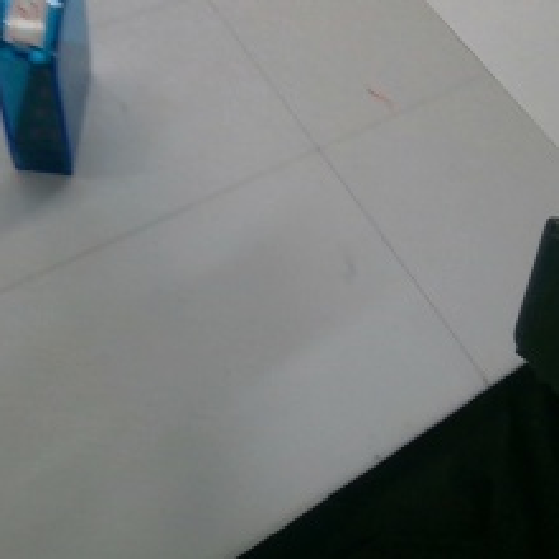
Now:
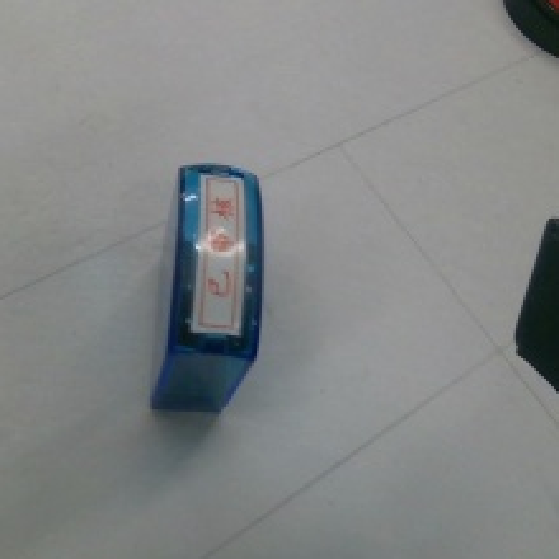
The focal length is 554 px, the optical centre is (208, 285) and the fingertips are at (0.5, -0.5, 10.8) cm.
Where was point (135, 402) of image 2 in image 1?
[4, 164]
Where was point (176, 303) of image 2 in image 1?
out of view
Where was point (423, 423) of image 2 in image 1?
[242, 194]
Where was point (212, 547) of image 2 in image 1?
[52, 264]
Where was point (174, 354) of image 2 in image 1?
out of view
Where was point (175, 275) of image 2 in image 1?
out of view
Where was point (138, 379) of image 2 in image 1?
[8, 149]
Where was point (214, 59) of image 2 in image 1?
out of view
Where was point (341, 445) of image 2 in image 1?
[171, 204]
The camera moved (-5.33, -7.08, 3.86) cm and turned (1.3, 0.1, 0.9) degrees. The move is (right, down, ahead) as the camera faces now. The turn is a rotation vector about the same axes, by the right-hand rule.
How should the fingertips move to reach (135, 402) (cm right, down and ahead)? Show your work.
In image 1: (4, 164)
Lens distortion: small
Without the rotation = (4, 164) rotated by (-1.3, -0.1, -0.9) degrees = (2, 180)
Shift in y = 180 - 402 = -222 px
Pixels from centre = 180 - 285 = -105 px
Depth = (focal length * move down - pixels from centre * move ahead) / shift = (554 * (-7.08) - (-105) * 3.86) / (-222) = (-3922.32 - (-405.3)) / (-222) = -3517.02 / (-222) = 15.8 cm
Right of the camera = (x - centre x) * depth / focal length = (135 - 208) * 15.8 / 554 = -2.1 cm
Down from the camera = (y - centre y) * depth / focal length = (402 - 285) * 15.8 / 554 = 3.3 cm
Offset = (right, down, depth) - fingertips = (-2.1, 3.3, 15.8) - (0.5, -0.5, 10.8) = (-2.6, 3.8, 5.0) cm
Between the fingers? no
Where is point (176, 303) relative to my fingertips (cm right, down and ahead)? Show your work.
In image 1: out of view, so can't triangulate
Depth ≈ 11.3 cm
Right of the camera = (x - centre x) * depth / focal length = (176 - 208) * 11.3 / 554 = -0.7 cm
Down from the camera = (y - centre y) * depth / focal length = (303 - 285) * 11.3 / 554 = 0.4 cm
Offset = (right, down, depth) - fingertips = (-0.7, 0.4, 11.3) - (0.5, -0.5, 10.8) = (-1.2, 0.9, 0.5) cm
Between the fingers? yes
